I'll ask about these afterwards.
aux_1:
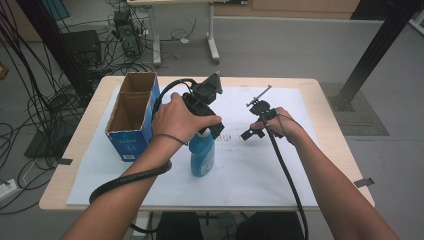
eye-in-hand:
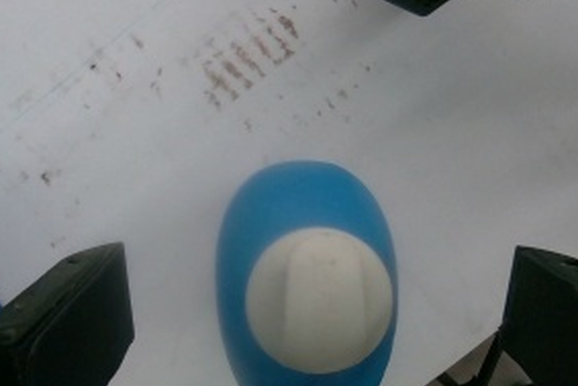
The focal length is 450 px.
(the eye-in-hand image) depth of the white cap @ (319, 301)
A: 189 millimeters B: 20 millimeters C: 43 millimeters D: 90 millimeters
D
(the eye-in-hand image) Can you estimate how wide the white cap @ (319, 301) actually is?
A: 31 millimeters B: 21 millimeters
A
